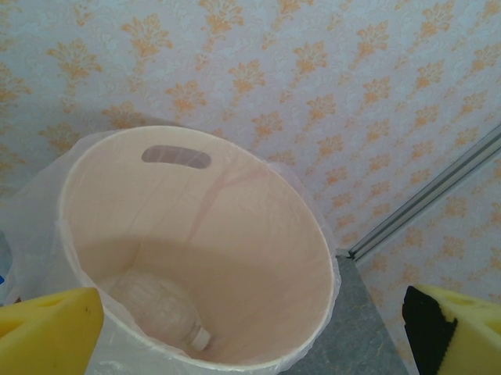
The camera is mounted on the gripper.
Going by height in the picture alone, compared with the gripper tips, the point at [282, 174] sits higher.
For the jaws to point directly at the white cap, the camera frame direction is down.
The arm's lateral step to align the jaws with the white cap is 8 cm left.
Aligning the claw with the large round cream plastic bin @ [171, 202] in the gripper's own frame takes 11 cm left and 13 cm down.
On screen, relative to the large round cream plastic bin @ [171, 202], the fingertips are lower.
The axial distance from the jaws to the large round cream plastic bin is 31 cm.
